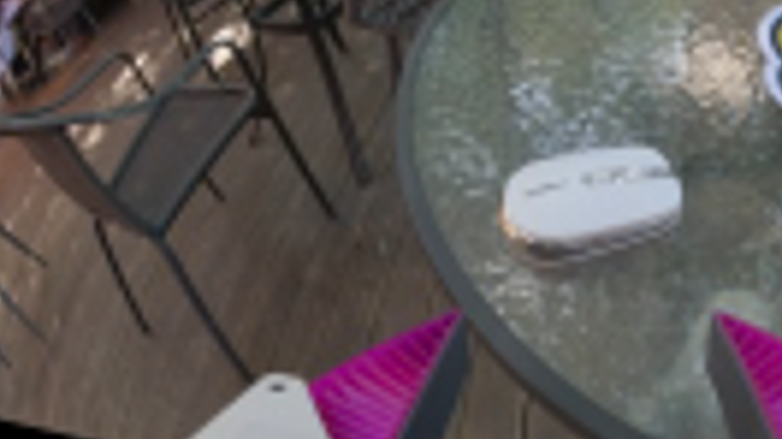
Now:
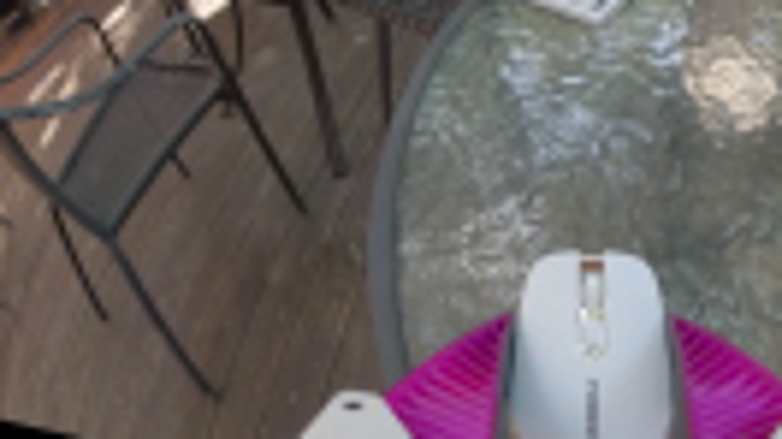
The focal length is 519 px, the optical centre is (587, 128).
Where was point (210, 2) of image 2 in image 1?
[226, 47]
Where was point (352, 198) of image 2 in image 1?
[377, 202]
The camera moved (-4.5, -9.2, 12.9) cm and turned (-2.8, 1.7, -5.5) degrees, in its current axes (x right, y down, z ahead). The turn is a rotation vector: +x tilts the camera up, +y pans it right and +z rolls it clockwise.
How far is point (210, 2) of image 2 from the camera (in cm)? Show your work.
Match in image 1: (226, 47)
Lens distortion: too large to triangulate
Estimated depth ≈ 183.2 cm
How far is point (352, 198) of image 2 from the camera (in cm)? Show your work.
Match in image 1: (377, 202)
Lens distortion: too large to triangulate
Estimated depth ≈ 113.1 cm
